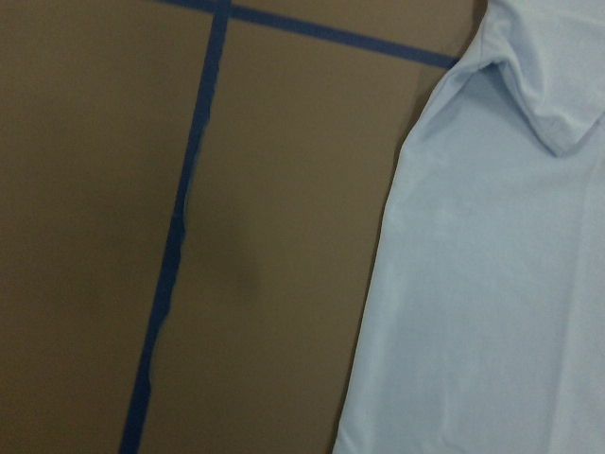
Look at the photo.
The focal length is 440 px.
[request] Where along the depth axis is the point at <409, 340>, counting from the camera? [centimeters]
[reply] I'd estimate 27.0 cm.
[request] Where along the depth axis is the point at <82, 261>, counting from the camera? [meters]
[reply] 0.245 m.
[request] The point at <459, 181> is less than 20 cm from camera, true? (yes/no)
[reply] no
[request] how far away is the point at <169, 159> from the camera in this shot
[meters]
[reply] Roughly 0.259 m from the viewpoint.
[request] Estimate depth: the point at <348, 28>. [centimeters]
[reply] 28.6 cm or so.
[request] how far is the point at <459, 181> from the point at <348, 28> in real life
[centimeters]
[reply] Approximately 12.3 cm.
